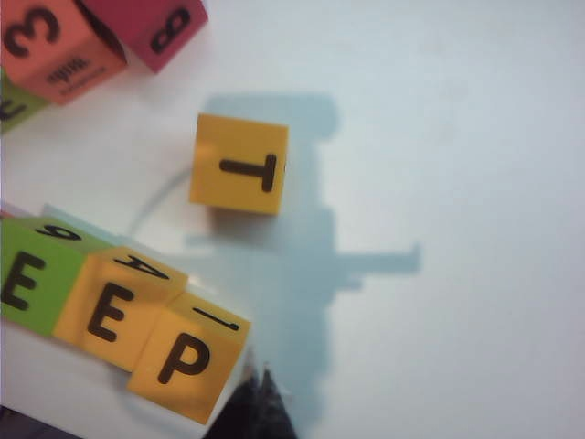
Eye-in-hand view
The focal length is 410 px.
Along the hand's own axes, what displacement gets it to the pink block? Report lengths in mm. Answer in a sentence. In gripper coordinates, the offset from the fingertips to the pink block is 75 millimeters to the left, 49 millimeters up and 192 millimeters forward.
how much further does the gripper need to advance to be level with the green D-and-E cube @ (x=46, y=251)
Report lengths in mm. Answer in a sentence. Along the tool axis, the green D-and-E cube @ (x=46, y=251) sits beyond the tool tip by 122 millimeters.
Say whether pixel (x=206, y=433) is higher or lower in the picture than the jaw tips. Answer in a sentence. Pixel (x=206, y=433) is lower in the picture.
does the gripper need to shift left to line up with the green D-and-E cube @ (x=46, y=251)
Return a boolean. true
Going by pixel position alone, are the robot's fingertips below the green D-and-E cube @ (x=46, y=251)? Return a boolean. True.
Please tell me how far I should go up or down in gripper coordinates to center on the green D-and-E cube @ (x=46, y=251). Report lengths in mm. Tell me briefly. Go 54 millimeters down.
